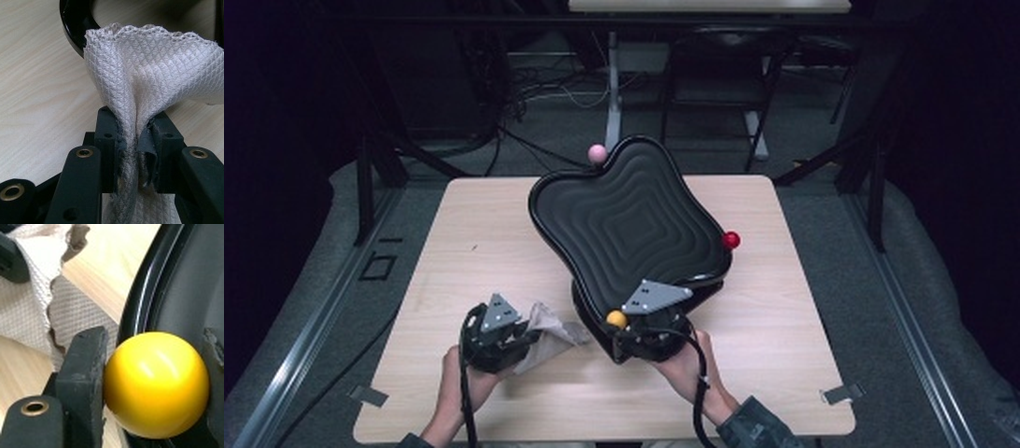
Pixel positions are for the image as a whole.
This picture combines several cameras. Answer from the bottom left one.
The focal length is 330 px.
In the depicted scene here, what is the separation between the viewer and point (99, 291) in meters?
0.305

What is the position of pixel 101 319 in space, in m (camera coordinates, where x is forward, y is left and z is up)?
(0.207, 0.006, 0.011)

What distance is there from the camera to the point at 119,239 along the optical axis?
0.349 meters

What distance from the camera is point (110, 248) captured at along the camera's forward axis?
13.39 inches

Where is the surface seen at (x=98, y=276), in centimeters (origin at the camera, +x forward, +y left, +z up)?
(31.7, 1.2, 5.7)

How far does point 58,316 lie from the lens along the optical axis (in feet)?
0.656

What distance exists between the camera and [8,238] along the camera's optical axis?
194 millimetres

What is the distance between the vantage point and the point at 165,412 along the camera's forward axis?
8.7cm

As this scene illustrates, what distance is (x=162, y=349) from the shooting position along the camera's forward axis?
9.3cm

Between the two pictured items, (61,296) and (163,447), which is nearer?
(163,447)

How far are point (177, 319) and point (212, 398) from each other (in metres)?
0.052

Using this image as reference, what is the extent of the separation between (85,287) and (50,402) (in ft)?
0.798

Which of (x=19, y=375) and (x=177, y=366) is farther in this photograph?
(x=19, y=375)

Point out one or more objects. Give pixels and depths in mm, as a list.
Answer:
- yellow ball (154, 384): 87 mm

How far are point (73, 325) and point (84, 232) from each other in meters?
0.059

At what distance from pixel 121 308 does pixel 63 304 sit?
100 millimetres

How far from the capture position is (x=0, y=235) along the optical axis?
0.190 metres
